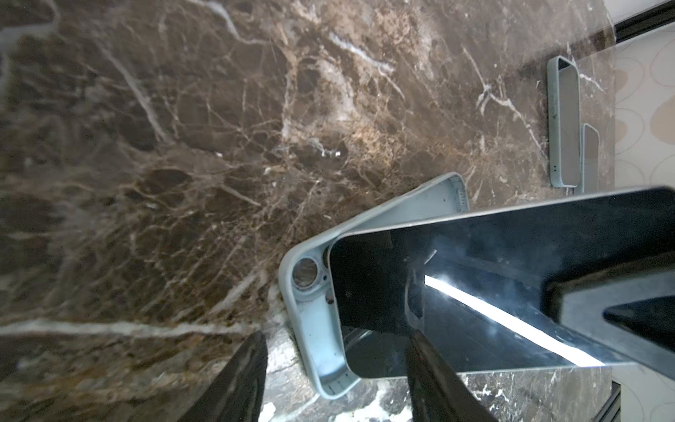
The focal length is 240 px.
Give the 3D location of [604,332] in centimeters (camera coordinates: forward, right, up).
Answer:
(9.3, 10.7, -4.5)

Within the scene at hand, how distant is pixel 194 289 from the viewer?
93 millimetres

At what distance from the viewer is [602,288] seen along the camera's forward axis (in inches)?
3.58

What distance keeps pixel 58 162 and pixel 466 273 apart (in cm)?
15.3

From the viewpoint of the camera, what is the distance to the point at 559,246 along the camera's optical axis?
97mm

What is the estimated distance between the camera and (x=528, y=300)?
0.103 metres

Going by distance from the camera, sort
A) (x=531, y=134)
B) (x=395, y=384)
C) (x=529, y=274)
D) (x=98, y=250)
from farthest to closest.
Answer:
(x=531, y=134)
(x=395, y=384)
(x=529, y=274)
(x=98, y=250)

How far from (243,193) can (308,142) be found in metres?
0.040

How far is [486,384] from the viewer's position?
0.688 feet

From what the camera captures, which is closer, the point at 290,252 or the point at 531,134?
the point at 290,252

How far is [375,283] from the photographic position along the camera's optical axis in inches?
4.37

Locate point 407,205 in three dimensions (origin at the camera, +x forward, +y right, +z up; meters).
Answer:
(0.156, 0.048, 0.003)

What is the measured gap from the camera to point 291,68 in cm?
11.5

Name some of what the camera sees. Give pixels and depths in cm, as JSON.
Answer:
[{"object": "light blue phone case", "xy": [314, 329], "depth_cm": 11.9}, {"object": "black-screened phone", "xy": [475, 273], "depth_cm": 10.4}]

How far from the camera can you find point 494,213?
9.9 cm

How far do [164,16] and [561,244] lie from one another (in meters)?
0.177

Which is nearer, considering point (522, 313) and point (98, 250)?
point (98, 250)

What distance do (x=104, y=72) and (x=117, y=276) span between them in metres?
0.064
